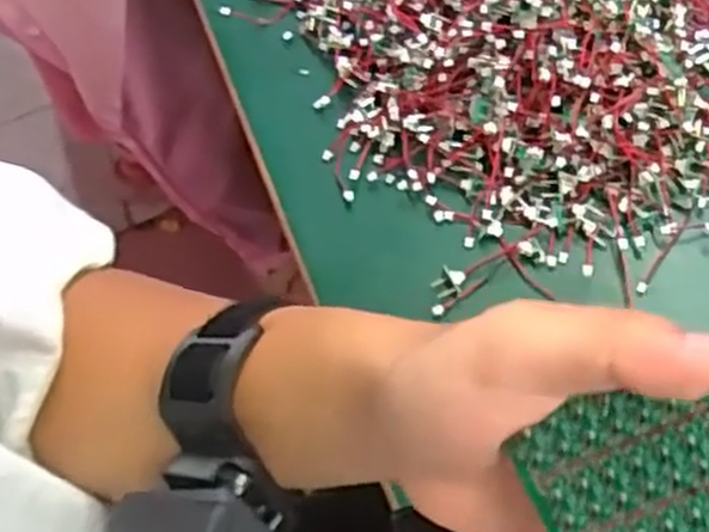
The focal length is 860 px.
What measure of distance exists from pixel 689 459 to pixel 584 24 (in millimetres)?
257

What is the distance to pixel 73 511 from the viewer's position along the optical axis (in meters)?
0.359

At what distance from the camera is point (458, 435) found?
233 millimetres

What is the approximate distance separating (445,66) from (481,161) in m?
0.055

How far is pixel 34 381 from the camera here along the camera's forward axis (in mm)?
343

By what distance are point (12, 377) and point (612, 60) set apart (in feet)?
0.958

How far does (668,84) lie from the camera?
0.397m

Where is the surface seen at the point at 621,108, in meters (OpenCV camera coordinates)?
(0.134, -0.078, 0.408)

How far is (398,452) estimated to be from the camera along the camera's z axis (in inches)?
10.20

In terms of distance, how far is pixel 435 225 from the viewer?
1.457 feet

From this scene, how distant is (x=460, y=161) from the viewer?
443mm

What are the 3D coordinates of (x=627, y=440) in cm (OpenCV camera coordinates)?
(7.0, 4.4, 21.9)

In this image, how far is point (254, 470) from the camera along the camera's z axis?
30.2 centimetres

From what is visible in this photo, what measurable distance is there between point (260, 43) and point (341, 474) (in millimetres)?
311

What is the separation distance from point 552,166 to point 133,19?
50.3 cm

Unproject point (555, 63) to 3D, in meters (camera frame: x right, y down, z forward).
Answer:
(0.100, -0.100, 0.408)

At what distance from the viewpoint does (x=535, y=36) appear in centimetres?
41.2

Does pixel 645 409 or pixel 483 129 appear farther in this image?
pixel 483 129

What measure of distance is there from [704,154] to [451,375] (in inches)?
10.11
